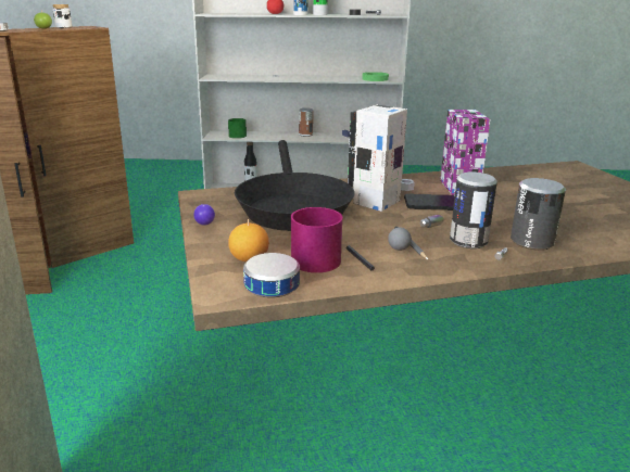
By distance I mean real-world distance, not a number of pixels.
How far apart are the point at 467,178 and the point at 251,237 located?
38.0 centimetres

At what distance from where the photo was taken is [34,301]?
2211 millimetres

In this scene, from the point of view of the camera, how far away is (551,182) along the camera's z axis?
96.6 cm

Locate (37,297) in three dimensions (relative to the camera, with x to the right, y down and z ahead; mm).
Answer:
(-1135, 253, 2234)

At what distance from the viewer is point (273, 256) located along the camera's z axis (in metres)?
0.86

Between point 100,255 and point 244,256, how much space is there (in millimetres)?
1928

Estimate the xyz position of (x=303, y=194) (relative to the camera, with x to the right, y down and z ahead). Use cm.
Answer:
(-2.5, -9.0, 119.6)

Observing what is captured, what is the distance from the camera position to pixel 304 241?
0.86m

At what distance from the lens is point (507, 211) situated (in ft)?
3.74

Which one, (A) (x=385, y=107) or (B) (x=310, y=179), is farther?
(B) (x=310, y=179)

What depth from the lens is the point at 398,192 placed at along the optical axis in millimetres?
1163

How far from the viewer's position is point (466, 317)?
2.17 m

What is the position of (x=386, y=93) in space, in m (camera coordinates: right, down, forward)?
(0.328, -0.655, 2.524)

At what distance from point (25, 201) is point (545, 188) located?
189.4 cm

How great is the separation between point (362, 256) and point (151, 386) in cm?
112.7

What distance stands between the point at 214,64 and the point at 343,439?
1.73 m

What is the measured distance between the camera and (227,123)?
2606 mm

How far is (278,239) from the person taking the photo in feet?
3.27

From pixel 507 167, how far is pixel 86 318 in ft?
5.28
